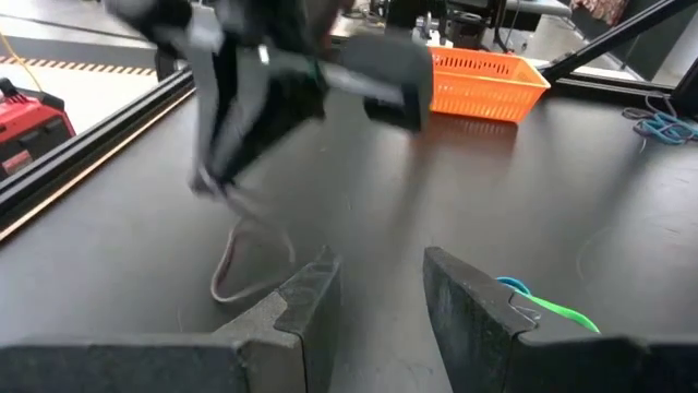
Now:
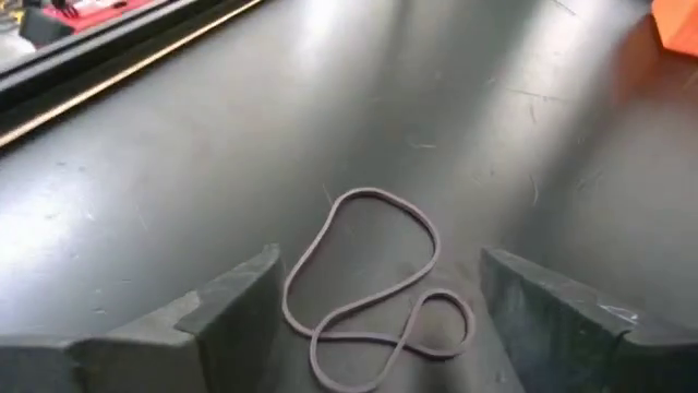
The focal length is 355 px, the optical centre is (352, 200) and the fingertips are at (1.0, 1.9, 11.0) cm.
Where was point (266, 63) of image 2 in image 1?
[170, 165]
